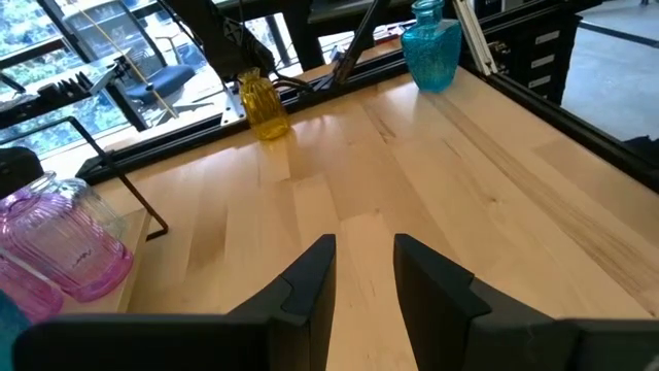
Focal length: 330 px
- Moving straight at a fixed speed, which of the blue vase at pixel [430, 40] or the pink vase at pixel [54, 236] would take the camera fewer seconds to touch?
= the pink vase
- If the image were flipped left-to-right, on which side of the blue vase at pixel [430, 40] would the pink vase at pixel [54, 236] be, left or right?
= right
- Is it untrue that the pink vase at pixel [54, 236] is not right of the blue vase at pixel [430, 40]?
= no
